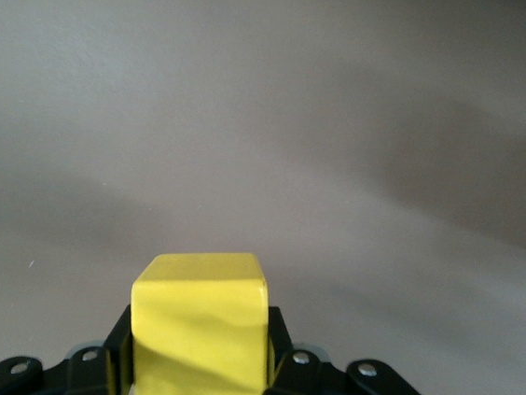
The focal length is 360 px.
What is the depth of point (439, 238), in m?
0.311
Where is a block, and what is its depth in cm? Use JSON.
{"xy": [200, 305], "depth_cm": 13.5}
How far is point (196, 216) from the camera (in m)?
0.317
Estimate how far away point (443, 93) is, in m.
0.299
